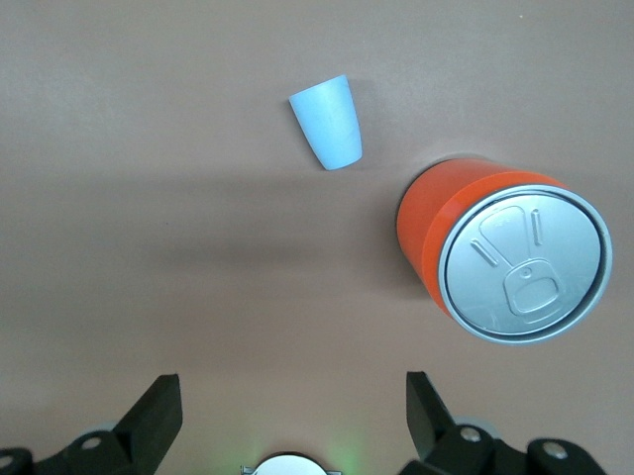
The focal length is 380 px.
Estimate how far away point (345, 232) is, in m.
0.58
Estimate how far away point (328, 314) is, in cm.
61.5
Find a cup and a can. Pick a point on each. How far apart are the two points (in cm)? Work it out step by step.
Cup: at (328, 121), depth: about 46.2 cm
Can: at (500, 257), depth: about 36.4 cm
Difference across the image: about 22.8 cm
Depth difference = 46.2 - 36.4 = 9.8 cm
Total distance = sqrt(difference across the image^2 + depth difference^2) = sqrt(22.8^2 + 9.8^2) = 24.8 cm
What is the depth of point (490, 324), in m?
0.38
